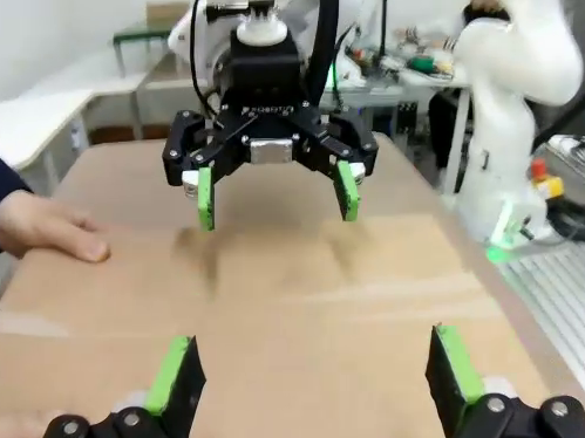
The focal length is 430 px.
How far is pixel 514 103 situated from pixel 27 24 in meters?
2.515

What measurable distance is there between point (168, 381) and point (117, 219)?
0.474 m

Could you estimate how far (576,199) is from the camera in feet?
2.792

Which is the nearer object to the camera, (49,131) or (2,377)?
(2,377)

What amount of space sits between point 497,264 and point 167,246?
23.13 inches

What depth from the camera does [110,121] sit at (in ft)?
7.852

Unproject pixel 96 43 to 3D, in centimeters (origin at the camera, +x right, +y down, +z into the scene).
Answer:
(-141.5, -126.7, 267.6)

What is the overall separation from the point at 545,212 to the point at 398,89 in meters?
1.157

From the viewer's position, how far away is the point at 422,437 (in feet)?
0.613

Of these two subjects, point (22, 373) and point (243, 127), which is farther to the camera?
point (243, 127)

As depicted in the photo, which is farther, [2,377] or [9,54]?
[9,54]

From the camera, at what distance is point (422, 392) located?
8.30 inches

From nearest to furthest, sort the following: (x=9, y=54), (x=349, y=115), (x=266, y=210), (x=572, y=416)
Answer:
(x=572, y=416), (x=349, y=115), (x=266, y=210), (x=9, y=54)

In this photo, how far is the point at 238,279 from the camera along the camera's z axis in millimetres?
292

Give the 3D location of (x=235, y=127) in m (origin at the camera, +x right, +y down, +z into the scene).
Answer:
(-0.042, -0.067, 0.302)

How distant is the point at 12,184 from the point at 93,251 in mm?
114

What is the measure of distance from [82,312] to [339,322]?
0.553 ft

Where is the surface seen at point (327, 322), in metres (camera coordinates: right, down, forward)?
(0.022, 0.064, 0.258)

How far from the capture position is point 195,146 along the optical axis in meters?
0.310

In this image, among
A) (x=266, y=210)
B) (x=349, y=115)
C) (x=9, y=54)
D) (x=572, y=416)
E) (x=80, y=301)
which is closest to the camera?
(x=572, y=416)

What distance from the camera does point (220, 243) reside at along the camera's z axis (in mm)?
328

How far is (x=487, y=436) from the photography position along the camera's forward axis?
80mm

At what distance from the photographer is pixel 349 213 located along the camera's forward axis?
0.894 feet
